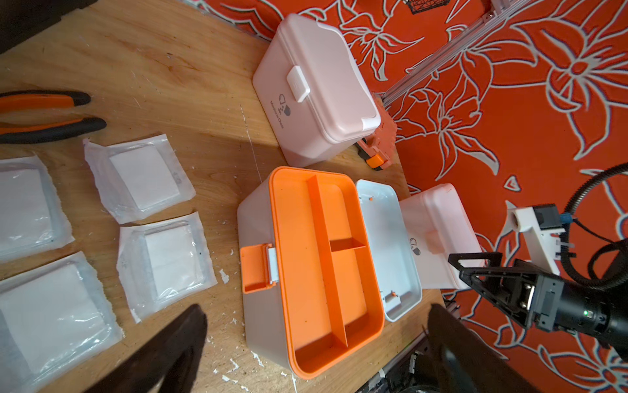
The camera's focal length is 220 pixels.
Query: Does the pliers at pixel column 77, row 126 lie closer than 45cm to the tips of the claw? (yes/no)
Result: yes
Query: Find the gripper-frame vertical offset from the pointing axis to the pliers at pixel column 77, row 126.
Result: 3.5cm up
